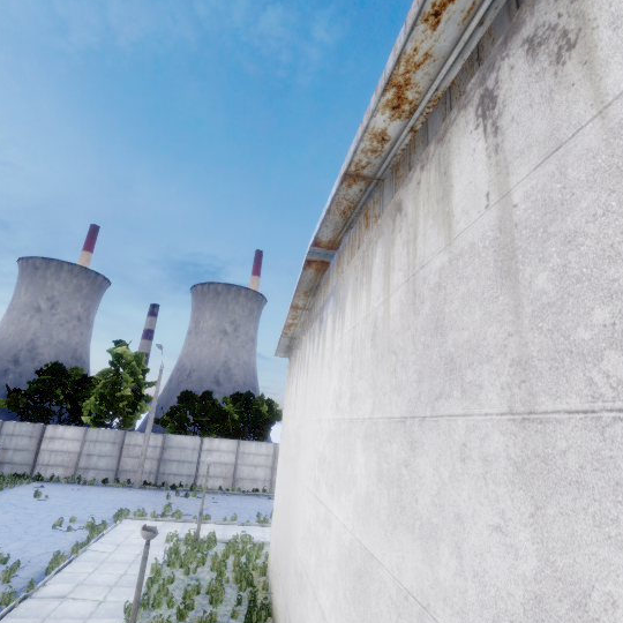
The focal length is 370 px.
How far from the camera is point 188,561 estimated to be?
547 inches

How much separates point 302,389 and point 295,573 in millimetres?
4168

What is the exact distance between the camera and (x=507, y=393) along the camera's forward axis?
7.19 ft

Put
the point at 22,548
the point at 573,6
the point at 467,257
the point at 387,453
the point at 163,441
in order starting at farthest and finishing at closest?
the point at 163,441 → the point at 22,548 → the point at 387,453 → the point at 467,257 → the point at 573,6

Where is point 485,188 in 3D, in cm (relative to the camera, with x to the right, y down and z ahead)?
(126, -89, 267)

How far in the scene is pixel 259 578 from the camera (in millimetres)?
13228

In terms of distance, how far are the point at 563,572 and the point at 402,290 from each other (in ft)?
8.89

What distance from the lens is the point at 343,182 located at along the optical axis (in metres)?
5.31

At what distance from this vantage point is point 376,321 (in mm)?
4731

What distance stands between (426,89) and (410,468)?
3564 mm

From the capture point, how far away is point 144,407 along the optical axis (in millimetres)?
33354

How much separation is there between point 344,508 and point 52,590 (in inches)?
447

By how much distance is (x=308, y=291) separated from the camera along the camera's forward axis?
32.8 ft

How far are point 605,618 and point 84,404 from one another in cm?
3658

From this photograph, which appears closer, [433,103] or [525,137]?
[525,137]

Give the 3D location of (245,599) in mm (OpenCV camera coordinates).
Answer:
(-2042, 8850, 11595)

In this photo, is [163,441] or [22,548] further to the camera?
[163,441]

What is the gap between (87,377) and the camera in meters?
33.7

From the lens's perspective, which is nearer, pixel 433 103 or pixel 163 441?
pixel 433 103

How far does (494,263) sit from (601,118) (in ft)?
3.09

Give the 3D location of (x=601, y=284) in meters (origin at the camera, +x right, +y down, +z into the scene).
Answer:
(1.30, -0.12, 1.67)

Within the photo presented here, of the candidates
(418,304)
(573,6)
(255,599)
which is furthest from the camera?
(255,599)

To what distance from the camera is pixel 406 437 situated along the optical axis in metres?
3.45
